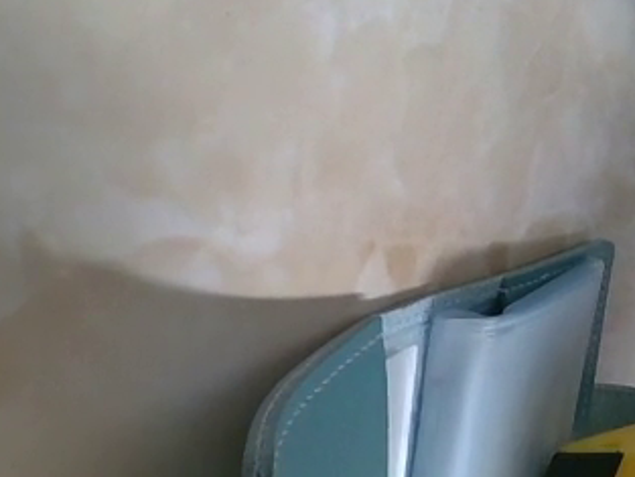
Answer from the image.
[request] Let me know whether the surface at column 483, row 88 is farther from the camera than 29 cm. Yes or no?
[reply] No
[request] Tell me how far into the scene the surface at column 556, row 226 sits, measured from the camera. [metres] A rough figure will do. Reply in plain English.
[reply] In this image, the depth of the surface at column 556, row 226 is roughly 0.19 m.
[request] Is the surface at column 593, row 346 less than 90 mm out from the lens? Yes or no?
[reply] No
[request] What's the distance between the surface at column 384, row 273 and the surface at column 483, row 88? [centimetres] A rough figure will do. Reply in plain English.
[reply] The surface at column 384, row 273 and the surface at column 483, row 88 sit about 4 cm from each other.
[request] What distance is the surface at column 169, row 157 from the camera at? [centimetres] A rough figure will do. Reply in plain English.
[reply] In this image, the depth of the surface at column 169, row 157 is roughly 10 cm.
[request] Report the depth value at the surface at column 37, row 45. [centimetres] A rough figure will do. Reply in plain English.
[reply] The z-distance from the camera to the surface at column 37, row 45 is 8 cm.
